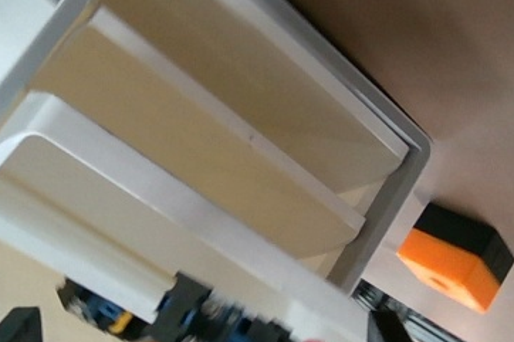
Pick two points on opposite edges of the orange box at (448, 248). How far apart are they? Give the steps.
True size ≈ 9.9 cm
Edge pixels: (410, 228), (503, 279)
Size in pixels = sqrt((503 - 410)^2 + (279 - 228)^2) = 106 px
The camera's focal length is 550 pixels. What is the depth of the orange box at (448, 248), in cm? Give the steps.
Depth = focal length * true size / size in pixels = 550 * 9.9 / 106 = 51.4 cm
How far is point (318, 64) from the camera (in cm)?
39.0
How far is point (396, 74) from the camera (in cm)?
37.4
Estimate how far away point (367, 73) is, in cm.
40.2
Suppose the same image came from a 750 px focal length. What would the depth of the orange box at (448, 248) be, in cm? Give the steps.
Depth = focal length * true size / size in pixels = 750 * 9.9 / 106 = 70.0 cm
